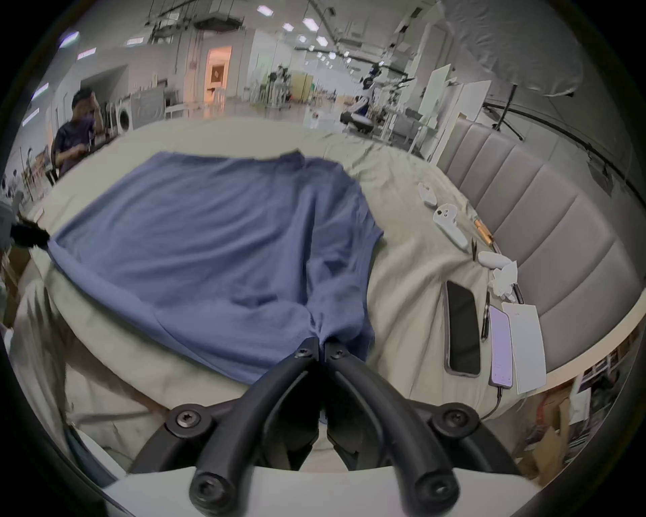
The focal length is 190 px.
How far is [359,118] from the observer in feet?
10.19

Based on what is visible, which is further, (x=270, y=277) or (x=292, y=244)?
(x=292, y=244)

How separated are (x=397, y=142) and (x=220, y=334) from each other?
15.737 ft

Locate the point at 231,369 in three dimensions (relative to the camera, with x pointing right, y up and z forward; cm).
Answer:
(-8.6, -10.3, 14.7)

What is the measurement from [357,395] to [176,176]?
51.5cm

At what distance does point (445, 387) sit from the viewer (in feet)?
0.57

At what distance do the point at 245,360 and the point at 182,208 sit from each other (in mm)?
286

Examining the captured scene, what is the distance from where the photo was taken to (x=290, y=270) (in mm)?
240

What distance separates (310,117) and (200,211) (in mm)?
4600

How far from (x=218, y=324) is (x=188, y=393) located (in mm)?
81

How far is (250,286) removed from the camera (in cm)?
21.8

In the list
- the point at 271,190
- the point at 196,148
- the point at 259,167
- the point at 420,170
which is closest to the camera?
the point at 271,190

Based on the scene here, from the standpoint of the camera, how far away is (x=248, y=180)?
1.214 feet

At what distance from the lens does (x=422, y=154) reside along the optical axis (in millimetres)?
3152

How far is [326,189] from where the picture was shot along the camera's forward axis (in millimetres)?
386

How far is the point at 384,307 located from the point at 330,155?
1.721ft

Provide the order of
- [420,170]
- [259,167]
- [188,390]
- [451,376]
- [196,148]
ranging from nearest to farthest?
[188,390], [451,376], [259,167], [196,148], [420,170]

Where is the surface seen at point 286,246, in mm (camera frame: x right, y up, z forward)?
(-53, 17, 269)

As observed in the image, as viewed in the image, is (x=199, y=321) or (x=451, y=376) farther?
(x=451, y=376)

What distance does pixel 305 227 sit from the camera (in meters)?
0.30

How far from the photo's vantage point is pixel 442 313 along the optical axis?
24.9 cm

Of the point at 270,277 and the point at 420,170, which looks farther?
the point at 420,170

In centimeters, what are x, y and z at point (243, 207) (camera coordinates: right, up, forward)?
(-14.0, 9.0, 30.9)
